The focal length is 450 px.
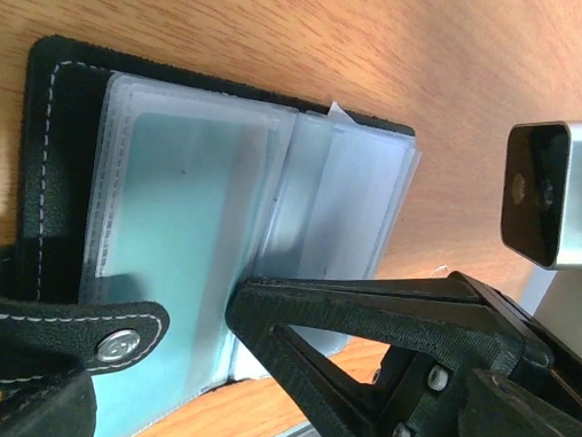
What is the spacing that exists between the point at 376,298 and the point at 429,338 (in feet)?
0.063

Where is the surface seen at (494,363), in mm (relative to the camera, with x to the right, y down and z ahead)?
(51, 36, 113)

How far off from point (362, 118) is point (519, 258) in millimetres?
404

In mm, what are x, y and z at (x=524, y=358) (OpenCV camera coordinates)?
(58, 35, 113)

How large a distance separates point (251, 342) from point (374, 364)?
0.534 feet

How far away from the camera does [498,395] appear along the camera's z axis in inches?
3.33

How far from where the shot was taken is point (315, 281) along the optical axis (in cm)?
14.4

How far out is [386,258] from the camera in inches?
9.14

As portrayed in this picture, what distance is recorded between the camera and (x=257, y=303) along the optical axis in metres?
0.135

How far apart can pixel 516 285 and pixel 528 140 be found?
1.504 feet

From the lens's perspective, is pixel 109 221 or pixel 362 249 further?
pixel 362 249

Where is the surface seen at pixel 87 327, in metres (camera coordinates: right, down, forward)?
(-0.040, 0.021, 0.086)

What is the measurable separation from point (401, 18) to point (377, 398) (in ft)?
0.437

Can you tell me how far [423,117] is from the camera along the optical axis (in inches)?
8.09

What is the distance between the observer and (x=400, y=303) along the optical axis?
129 mm

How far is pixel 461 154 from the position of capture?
10.10 inches

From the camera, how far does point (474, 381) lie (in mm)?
97

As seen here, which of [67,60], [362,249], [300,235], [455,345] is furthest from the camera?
[362,249]

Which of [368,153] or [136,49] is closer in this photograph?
[136,49]

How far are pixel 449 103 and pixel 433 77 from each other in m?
0.027

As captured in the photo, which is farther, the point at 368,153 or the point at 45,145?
the point at 368,153

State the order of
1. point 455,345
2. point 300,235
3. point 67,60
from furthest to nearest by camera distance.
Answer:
point 300,235
point 455,345
point 67,60

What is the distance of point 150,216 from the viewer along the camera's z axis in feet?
0.325
